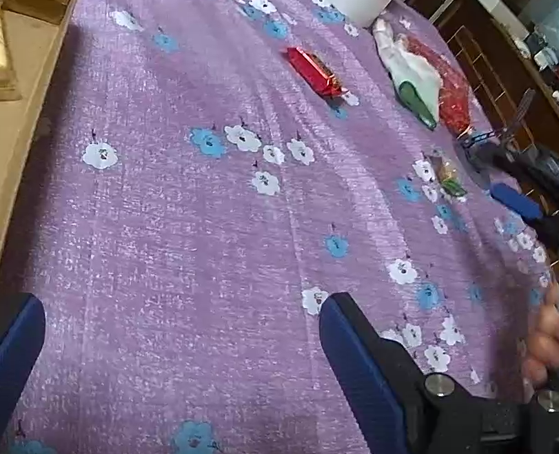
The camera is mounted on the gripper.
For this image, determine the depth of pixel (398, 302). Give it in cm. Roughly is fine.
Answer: 29
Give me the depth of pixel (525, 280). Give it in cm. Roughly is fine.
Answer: 45
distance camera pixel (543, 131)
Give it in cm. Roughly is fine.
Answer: 98
